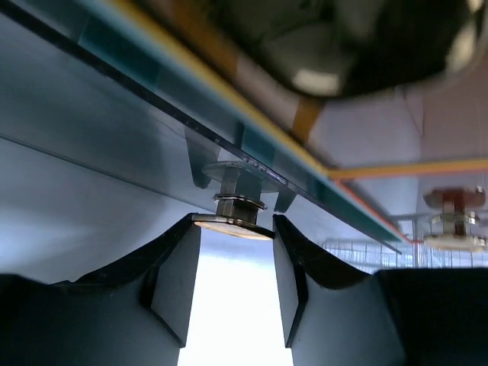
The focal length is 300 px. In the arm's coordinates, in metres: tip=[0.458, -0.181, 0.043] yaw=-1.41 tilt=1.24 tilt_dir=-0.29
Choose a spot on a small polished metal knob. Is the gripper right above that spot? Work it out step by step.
Small polished metal knob: pixel (231, 204)
Going straight down, the gripper lands at: (234, 219)
Error right in the image ~ -0.023 m
Error up in the image ~ 0.006 m
Image right, in the arm's axes = (cos(yaw), sin(yaw)) = (cos(-1.41), sin(-1.41)) = (0.160, -0.987)
Image up, in the arm's axes = (-sin(yaw), cos(yaw)) = (0.987, 0.160)
Move = error right * image right + error up * image up = -0.023 * (0.160, -0.987) + 0.006 * (0.987, 0.160) = (0.002, 0.024) m
New position = tip + move = (0.458, -0.181) + (0.002, 0.024) = (0.460, -0.157) m
Length of the move = sqrt(0.002**2 + 0.024**2) = 0.024 m
Lined up (within 0.02 m)? 0.024 >= 0.02, so no
